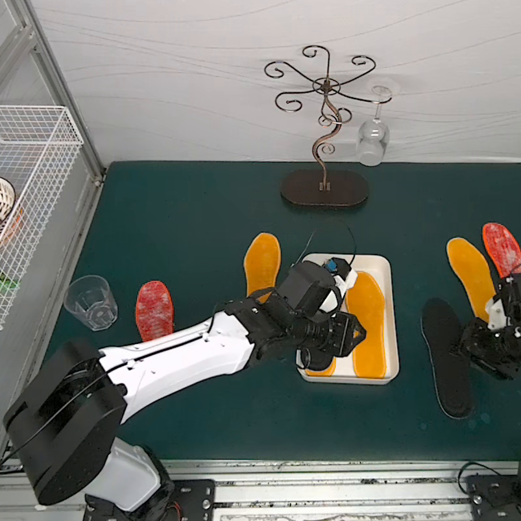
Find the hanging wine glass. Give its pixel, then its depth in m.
(376, 138), 0.996 m
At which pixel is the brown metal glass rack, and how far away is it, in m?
(304, 189), 1.176 m
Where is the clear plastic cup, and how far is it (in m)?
(89, 298), 0.957 m
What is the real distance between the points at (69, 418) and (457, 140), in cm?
106.0
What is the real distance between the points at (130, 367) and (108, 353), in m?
0.027
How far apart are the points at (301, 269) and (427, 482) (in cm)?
44.6
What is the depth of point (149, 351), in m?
0.495
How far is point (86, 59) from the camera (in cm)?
103.0
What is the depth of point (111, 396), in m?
0.437
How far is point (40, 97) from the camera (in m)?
1.027
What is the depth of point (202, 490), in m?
0.761
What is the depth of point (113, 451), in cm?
53.4
